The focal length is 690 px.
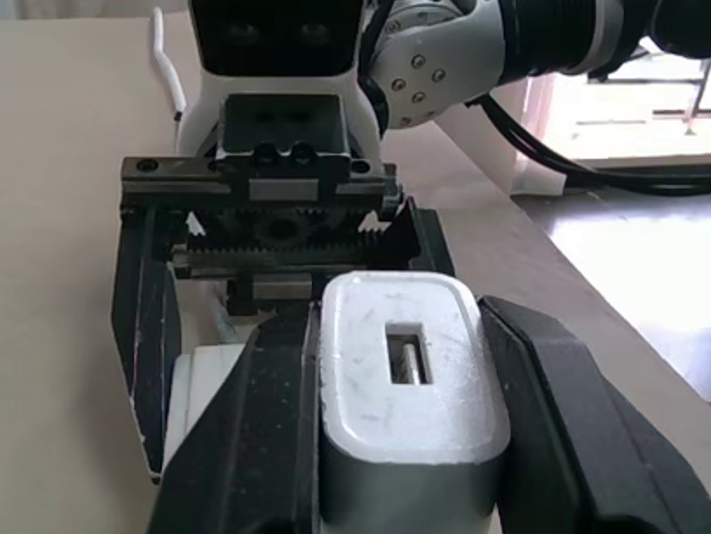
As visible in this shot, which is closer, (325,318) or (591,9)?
(325,318)

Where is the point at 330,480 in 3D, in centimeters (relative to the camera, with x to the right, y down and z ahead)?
(-0.3, 2.4, 7.8)

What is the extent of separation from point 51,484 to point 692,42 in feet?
0.96

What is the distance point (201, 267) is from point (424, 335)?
0.363ft

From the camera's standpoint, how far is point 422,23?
10.44 inches

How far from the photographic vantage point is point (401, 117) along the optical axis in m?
0.29

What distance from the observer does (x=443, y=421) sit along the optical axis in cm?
7.8

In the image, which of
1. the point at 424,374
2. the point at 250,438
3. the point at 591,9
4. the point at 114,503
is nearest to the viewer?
the point at 250,438

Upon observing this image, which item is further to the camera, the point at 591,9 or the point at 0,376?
the point at 591,9

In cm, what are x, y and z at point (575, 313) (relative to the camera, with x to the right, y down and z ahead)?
(7.8, 1.7, 24.8)

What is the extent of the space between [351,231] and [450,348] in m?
0.11

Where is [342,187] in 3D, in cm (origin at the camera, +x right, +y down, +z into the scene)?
(-0.4, -2.1, 18.3)

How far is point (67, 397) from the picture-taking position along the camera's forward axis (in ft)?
0.63

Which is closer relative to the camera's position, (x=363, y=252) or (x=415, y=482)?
(x=415, y=482)

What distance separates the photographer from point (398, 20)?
263 millimetres

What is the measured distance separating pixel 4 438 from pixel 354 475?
13.9 centimetres

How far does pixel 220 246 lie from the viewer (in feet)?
0.62

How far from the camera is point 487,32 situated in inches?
10.88

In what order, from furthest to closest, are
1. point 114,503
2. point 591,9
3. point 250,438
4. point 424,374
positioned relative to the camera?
1. point 591,9
2. point 114,503
3. point 424,374
4. point 250,438

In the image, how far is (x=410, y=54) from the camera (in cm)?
26.9

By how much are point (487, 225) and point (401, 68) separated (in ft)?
0.25

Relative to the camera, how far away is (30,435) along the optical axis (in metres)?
0.18
